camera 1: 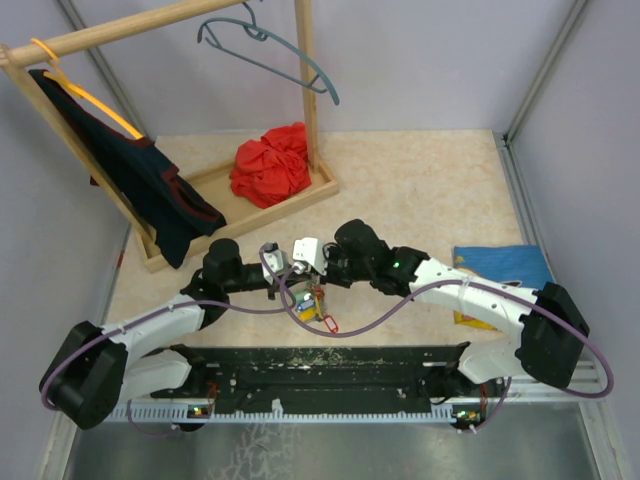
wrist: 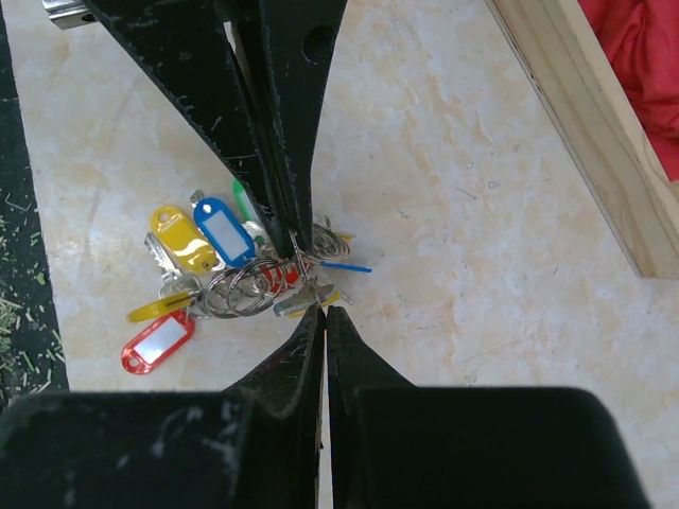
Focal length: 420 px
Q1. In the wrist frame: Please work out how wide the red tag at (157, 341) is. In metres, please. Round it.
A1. 0.02

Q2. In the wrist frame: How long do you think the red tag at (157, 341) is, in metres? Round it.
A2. 0.05

